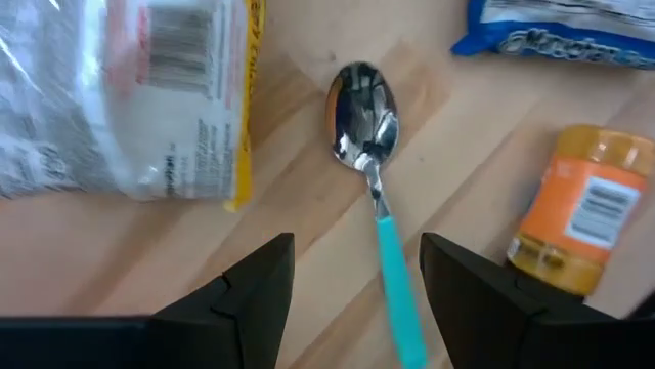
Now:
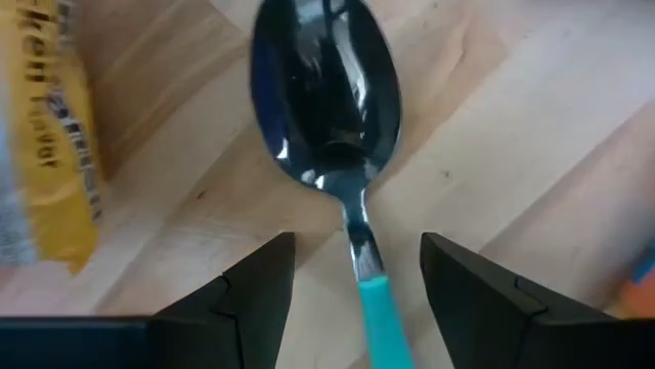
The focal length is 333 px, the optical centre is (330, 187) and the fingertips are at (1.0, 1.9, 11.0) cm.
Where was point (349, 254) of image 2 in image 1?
[371, 204]
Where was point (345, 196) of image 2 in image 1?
[369, 171]
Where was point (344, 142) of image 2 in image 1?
[369, 141]
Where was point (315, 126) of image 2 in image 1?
[358, 132]
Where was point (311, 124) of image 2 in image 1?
[356, 131]
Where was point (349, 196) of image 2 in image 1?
[371, 171]
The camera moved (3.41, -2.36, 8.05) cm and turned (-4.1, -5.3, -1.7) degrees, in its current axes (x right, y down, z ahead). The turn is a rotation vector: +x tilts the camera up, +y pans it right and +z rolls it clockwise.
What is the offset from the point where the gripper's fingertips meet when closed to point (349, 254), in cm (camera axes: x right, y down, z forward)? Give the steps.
Same point in image 1: (371, 204)
Lens distortion: small
Corrected for the turn = (371, 204) rotated by (4.1, 5.3, 1.7) degrees = (402, 182)
Parallax in y = 182 − 254 = -72 px
Pixels from centre = 182 − 187 = -5 px
Depth = (focal length × move down − pixels from centre × move ahead) / parallax = (333 × (-2.36) − (-5) × 8.05) / (-72) = (-785.88 − (-40.25)) / (-72) = -745.63 / (-72) = 10.4 cm
Right of the camera = (x − centre x) × depth / focal length = (349 − 330) × 10.4 / 333 = 0.6 cm
Down from the camera = (y − centre y) × depth / focal length = (254 − 187) × 10.4 / 333 = 2.1 cm
Offset = (right, down, depth) − fingertips = (0.6, 2.1, 10.4) − (1.0, 1.9, 11.0) = (-0.4, 0.2, -0.6) cm
Between the fingers? yes
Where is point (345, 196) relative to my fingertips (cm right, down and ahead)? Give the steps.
Same point in image 1: (369, 171)
Lens distortion: small
Corrected for the turn = (369, 171) rotated by (4.1, 5.3, 1.7) degrees = (402, 148)
Parallax in x = 402 − 345 = 57 px
Pixels from centre = 402 − 330 = 72 px
Depth = (focal length × move right − pixels from centre × move ahead) / parallax = (333 × 3.41 − 72 × 8.05) / 57 = (1135.53 − 579.6) / 57 = 555.93 / 57 = 9.8 cm
Right of the camera = (x − centre x) × depth / focal length = (345 − 330) × 9.8 / 333 = 0.4 cm
Down from the camera = (y − centre y) × depth / focal length = (196 − 187) × 9.8 / 333 = 0.3 cm
Offset = (right, down, depth) − fingertips = (0.4, 0.3, 9.8) − (1.0, 1.9, 11.0) = (-0.6, -1.6, -1.2) cm
Between the fingers? no
